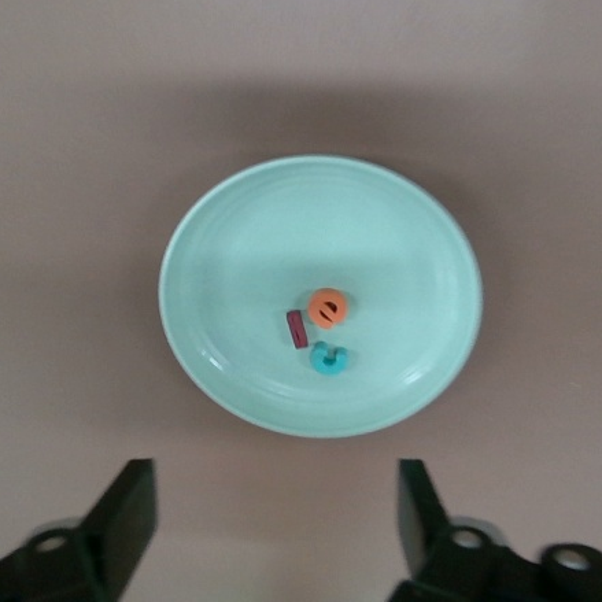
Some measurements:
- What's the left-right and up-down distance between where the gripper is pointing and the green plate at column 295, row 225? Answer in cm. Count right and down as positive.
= [+0.1, -8.0]
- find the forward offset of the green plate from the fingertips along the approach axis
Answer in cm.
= 16.9
